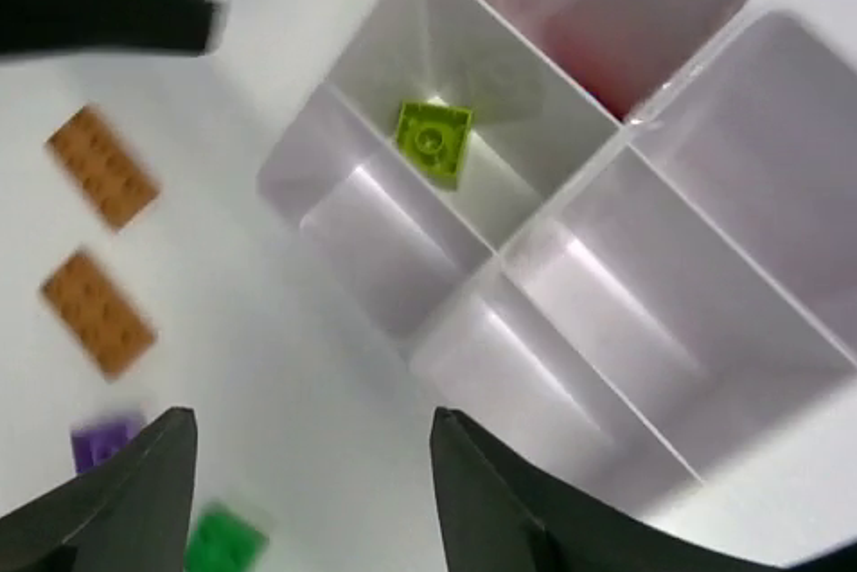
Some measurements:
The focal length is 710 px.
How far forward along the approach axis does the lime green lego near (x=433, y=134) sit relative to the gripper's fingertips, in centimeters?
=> 19.4 centimeters.
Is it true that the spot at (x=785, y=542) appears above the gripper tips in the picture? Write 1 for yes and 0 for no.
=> 0.
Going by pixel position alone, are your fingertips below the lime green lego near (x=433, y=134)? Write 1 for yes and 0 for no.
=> 1.
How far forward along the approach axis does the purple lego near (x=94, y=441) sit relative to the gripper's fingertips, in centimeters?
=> 9.6 centimeters.
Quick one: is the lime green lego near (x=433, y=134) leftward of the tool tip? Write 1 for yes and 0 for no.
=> 0
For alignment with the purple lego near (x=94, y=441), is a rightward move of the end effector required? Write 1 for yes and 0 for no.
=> 0
